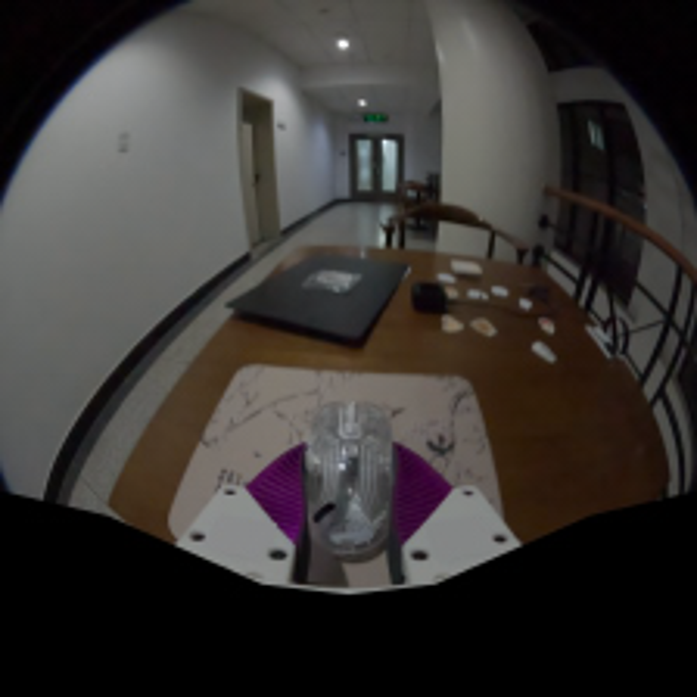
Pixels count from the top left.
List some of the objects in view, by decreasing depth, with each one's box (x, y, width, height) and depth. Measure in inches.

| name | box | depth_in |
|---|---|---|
| wooden chair | [383, 202, 146, 62] | 46.7 |
| small white object | [451, 261, 31, 16] | 20.7 |
| black laptop | [227, 255, 181, 90] | 16.6 |
| black power adapter | [411, 283, 37, 31] | 15.4 |
| small white object | [442, 314, 22, 19] | 14.7 |
| small white object | [532, 342, 25, 22] | 12.8 |
| beige mouse pad | [168, 364, 336, 174] | 9.8 |
| small white object | [177, 485, 119, 100] | 2.7 |
| small white object | [401, 485, 119, 100] | 2.7 |

